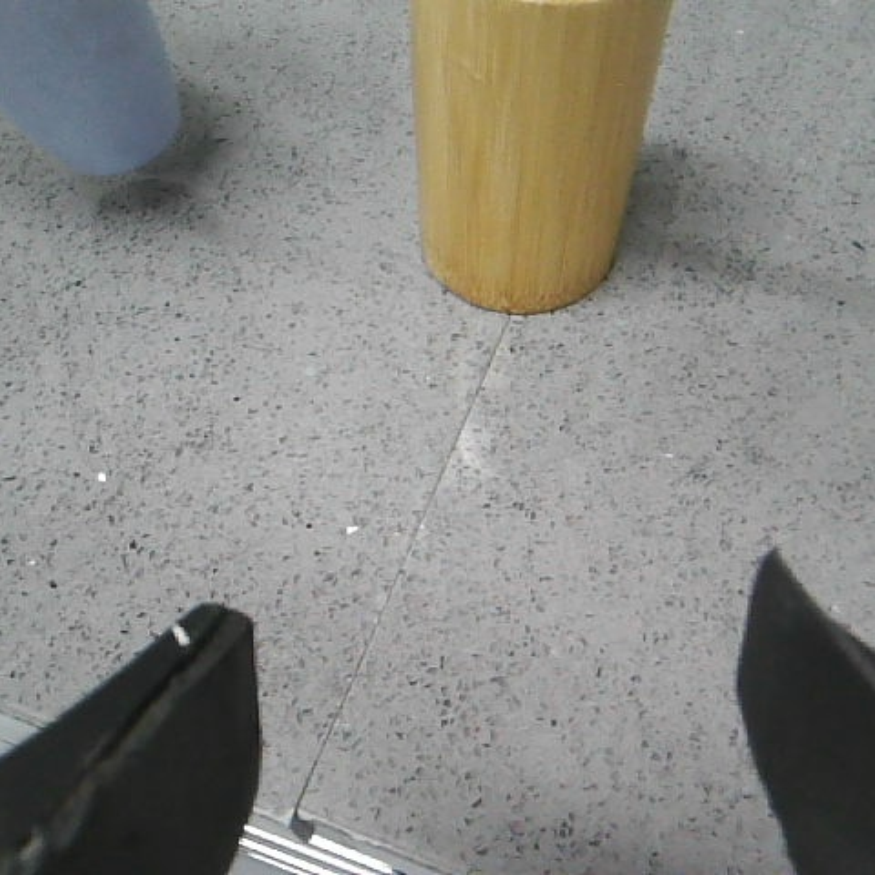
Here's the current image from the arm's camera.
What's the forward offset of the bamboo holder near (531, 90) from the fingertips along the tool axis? 184 mm
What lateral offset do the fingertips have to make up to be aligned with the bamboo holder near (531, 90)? 12 mm to the right
